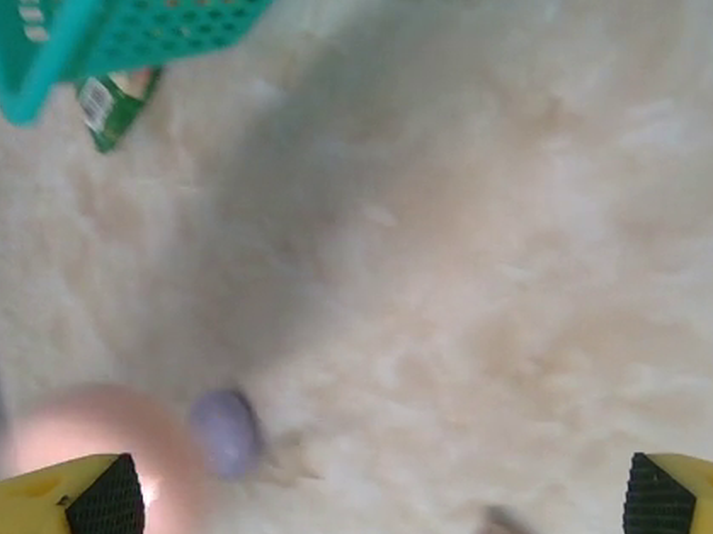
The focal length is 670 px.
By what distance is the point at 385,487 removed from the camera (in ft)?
0.967

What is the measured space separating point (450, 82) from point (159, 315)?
27.3 centimetres

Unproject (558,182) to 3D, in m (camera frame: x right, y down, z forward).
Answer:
(0.065, -0.027, 0.213)

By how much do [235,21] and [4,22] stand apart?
0.101 meters

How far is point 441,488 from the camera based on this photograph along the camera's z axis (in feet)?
0.884

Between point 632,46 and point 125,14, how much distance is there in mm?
182

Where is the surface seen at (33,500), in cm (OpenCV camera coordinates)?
(-3.7, 2.7, 7.9)

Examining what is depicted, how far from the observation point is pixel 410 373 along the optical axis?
0.274 meters

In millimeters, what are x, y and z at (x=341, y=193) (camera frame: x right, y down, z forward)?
(-7, -32, 292)

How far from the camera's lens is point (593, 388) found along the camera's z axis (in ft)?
0.701

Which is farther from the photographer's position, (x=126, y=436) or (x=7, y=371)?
(x=7, y=371)

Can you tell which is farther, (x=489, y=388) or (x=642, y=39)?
(x=489, y=388)

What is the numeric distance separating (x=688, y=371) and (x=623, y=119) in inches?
2.98

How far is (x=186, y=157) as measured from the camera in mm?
388

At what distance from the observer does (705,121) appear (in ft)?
0.581

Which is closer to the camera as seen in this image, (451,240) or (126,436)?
(126,436)

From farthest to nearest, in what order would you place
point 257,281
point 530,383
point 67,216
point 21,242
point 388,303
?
point 21,242, point 67,216, point 257,281, point 388,303, point 530,383

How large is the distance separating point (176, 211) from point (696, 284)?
11.88 inches

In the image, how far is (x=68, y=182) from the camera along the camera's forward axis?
0.527 m

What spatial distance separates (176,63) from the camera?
38.3 cm

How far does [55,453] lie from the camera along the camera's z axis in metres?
0.157

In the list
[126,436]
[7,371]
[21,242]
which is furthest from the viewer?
[7,371]

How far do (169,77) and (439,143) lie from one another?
0.695ft
